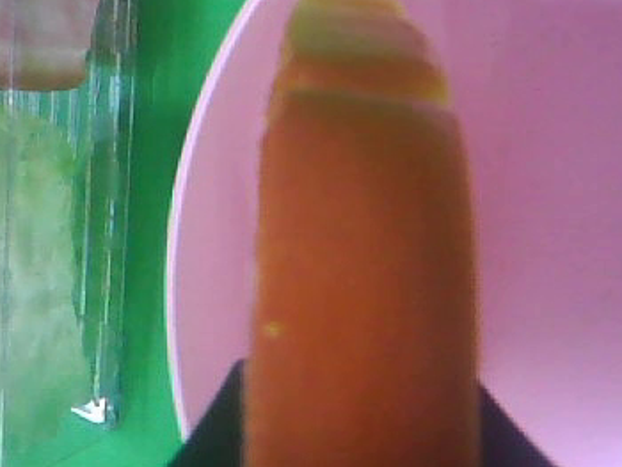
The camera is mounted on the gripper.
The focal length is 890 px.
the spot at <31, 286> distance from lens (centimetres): 25.1
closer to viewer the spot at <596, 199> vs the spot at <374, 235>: spot at <374, 235>
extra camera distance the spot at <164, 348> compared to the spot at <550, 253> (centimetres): 9.8
